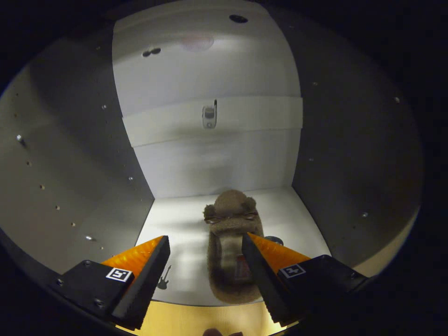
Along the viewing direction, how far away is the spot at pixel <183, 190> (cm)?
34.4 centimeters.
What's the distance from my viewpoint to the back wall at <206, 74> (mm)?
211 millimeters.
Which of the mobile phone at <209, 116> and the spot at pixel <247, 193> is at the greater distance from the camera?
The spot at pixel <247, 193>.
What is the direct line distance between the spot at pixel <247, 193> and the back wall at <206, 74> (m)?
0.291 meters.
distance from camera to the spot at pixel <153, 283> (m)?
0.066 meters.
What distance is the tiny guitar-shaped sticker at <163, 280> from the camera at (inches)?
6.4 inches.
